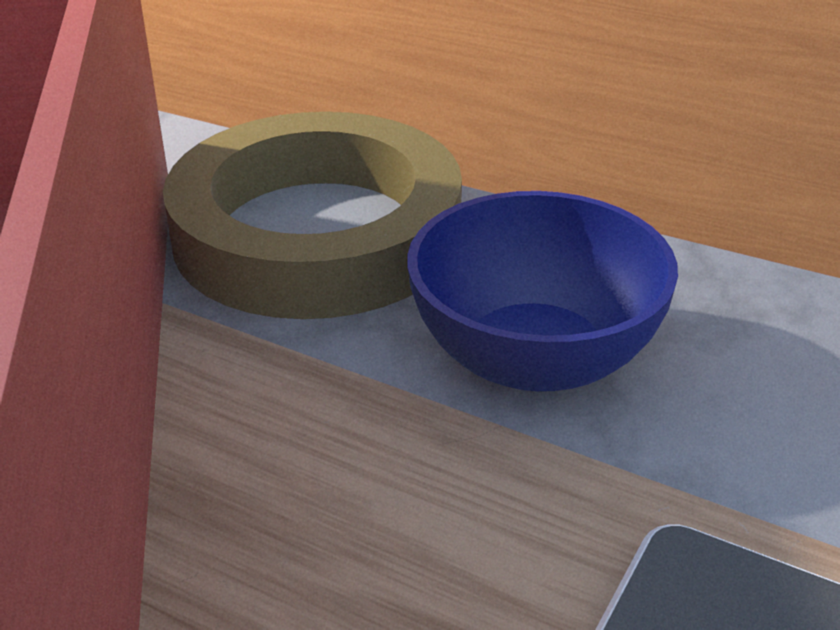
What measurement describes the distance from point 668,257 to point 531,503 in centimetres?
9.2

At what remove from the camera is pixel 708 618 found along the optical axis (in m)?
0.28

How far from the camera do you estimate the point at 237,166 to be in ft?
1.46

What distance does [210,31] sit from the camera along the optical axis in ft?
2.46

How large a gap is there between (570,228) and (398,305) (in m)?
0.07

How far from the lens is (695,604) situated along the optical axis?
0.28 metres

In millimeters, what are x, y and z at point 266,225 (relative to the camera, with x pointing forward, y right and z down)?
(443, -60, -35)

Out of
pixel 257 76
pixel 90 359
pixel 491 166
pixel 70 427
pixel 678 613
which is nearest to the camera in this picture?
pixel 70 427

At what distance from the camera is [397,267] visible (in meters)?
0.39

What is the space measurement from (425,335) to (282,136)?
116 mm

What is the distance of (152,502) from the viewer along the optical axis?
324 mm

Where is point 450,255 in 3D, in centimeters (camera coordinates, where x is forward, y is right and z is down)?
(38.3, 1.0, -2.0)

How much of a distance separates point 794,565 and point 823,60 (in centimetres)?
35.2

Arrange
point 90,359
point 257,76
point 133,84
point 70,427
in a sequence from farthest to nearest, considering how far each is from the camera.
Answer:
point 257,76 > point 133,84 > point 90,359 > point 70,427

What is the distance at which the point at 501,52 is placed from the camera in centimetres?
65.9

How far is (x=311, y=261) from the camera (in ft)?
1.24

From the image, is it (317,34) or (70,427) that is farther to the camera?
(317,34)

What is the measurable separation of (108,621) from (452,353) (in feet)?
0.45

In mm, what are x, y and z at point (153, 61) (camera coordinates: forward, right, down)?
(788, -184, -175)

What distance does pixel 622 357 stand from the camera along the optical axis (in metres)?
0.34

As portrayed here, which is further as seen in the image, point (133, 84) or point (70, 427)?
point (133, 84)

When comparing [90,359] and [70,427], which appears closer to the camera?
[70,427]

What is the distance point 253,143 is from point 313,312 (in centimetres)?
9.1
